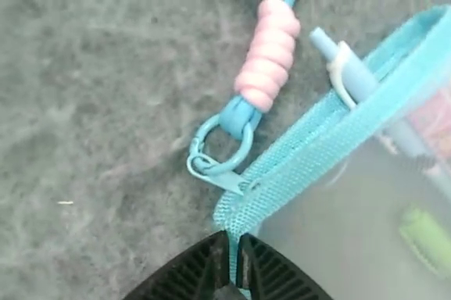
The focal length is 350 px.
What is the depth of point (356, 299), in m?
0.147
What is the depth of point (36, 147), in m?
0.107
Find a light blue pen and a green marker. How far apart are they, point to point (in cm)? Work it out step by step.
Light blue pen: at (352, 70), depth ≈ 12.2 cm
Green marker: at (434, 243), depth ≈ 15.6 cm
Offset across the image ≈ 7.9 cm
Depth offset = 15.6 − 12.2 = 3.4 cm
Total distance = √(offset across the image² + depth offset²) = √(7.9² + 3.4²) = 8.6 cm
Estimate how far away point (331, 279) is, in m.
0.143
